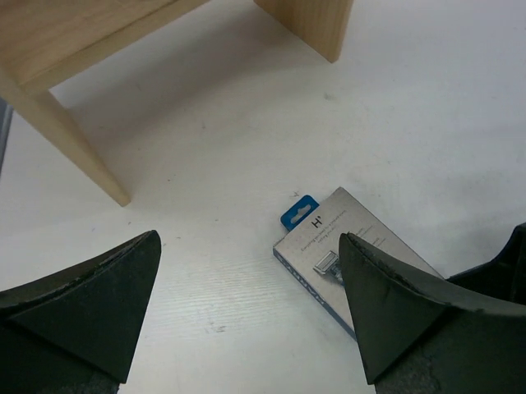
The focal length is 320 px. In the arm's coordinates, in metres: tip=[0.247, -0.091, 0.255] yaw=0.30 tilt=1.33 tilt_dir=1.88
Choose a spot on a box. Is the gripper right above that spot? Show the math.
Box: at (309, 245)
Going straight down, the gripper lands at: (261, 305)
Gap right in the image ~ 0.053 m
Gap up in the image ~ 0.060 m
Image right, in the arm's axes = (cos(yaw), sin(yaw)) = (cos(0.30), sin(0.30)) = (0.955, 0.296)
Image up, in the arm's axes = (-sin(yaw), cos(yaw)) = (-0.296, 0.955)
Move = gap right * image right + gap up * image up = 0.053 * (0.955, 0.296) + 0.060 * (-0.296, 0.955) = (0.033, 0.073) m
Goal = tip + move = (0.247, -0.091) + (0.033, 0.073) = (0.280, -0.018) m
Length of the move = sqrt(0.033**2 + 0.073**2) = 0.080 m
Lined up (within 0.02 m)? 0.080 >= 0.02, so no
